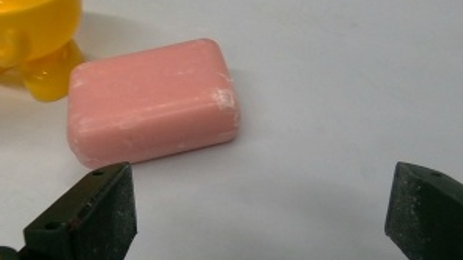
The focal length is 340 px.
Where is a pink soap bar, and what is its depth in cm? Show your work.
Position in the image: (153, 105)
Edges: (69, 121), (231, 87)
Span in the image = √((231 - 69)² + (121 - 87)²) = 166 px
Actual span ≈ 7.2 cm
Depth = focal length · actual span / span in the image = 340 · 7.2 / 166 = 14.7 cm
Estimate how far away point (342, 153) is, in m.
0.160
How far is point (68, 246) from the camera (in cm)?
6.6
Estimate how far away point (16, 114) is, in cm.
18.8
